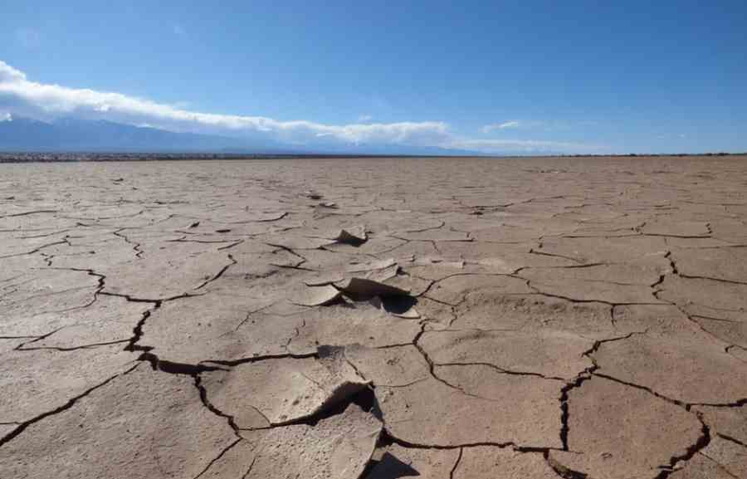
Query: Farther one, the raised mud shard at (304, 450) or the broken clay slab at (282, 388)?
Result: broken clay slab
